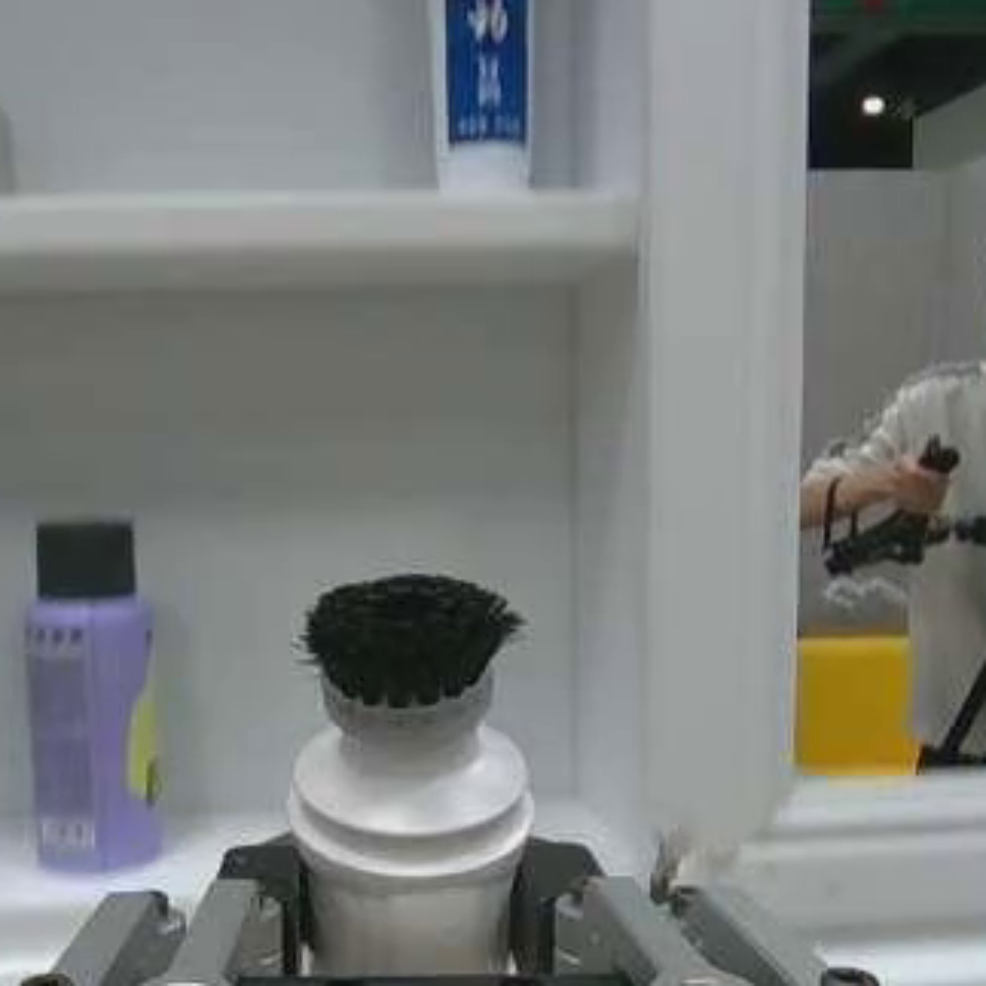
Based on the photo, the length of the purple bottle is estimated at 12.0 cm.
The camera sees the purple bottle at a depth of 40.6 cm.
The purple bottle is roughly 4.2 cm across.
